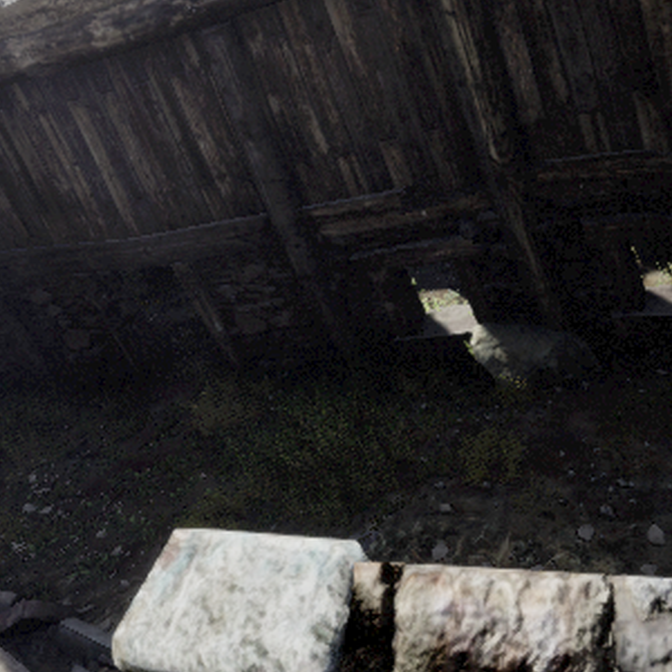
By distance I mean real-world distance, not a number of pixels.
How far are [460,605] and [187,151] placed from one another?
7.07 meters

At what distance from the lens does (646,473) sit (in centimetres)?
606

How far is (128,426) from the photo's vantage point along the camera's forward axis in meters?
9.18

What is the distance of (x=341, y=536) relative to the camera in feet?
22.0

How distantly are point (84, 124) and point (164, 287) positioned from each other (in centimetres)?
486

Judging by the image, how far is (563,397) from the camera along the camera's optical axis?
7.05 meters

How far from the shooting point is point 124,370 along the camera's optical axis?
34.2 feet

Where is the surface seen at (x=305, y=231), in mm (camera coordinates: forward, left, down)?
(7722, 303, -1169)

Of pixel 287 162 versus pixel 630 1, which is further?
pixel 287 162

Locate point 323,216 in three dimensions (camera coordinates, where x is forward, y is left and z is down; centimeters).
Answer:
(753, 11, -131)

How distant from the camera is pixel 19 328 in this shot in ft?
34.5

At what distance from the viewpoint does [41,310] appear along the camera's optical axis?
33.7ft

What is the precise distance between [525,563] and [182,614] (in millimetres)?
4801

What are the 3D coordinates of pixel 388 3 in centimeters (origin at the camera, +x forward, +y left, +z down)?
(592, -47, -294)

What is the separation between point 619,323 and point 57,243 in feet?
22.3

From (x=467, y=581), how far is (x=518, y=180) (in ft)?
18.6

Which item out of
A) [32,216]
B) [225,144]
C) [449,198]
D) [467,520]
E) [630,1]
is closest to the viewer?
[630,1]

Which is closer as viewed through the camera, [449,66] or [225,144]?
[449,66]

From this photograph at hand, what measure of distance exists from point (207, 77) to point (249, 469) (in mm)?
3927

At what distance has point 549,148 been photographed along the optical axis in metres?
6.27

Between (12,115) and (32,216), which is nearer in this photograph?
(12,115)

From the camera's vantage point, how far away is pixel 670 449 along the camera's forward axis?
6.16 meters

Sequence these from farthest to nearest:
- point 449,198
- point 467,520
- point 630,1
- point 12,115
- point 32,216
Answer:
point 32,216 > point 12,115 > point 449,198 > point 467,520 > point 630,1
